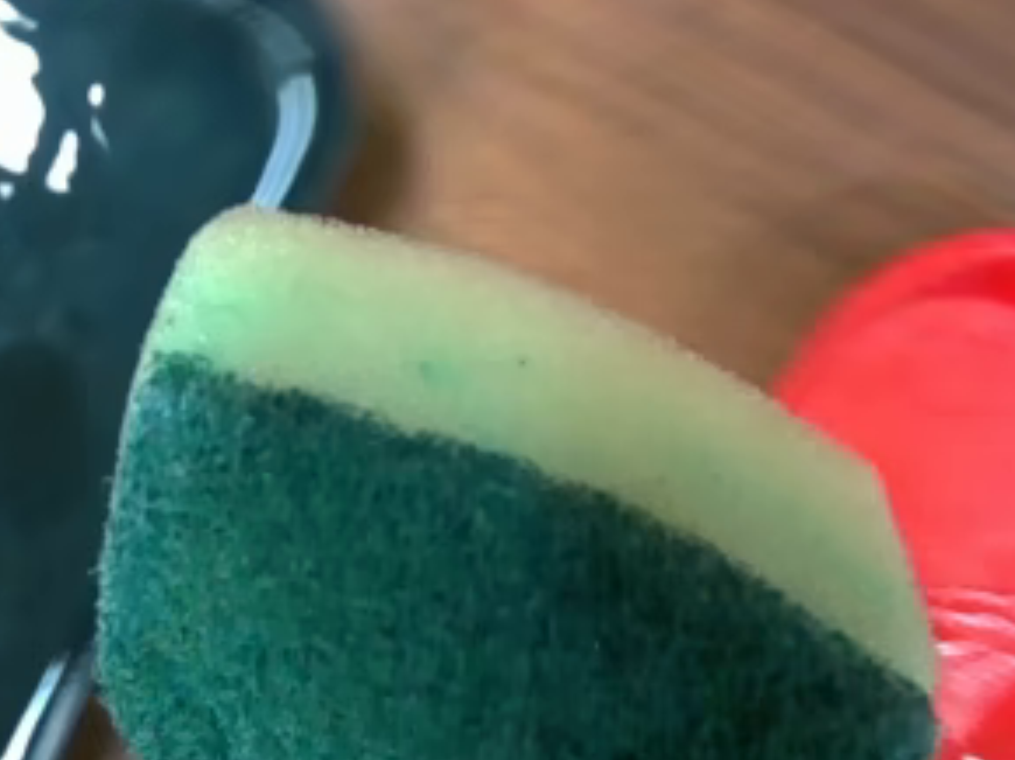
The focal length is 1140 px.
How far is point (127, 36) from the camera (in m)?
0.233
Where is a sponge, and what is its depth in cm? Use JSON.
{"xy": [519, 653], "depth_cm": 7.8}
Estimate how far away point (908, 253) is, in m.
0.252
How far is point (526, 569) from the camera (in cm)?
7.7
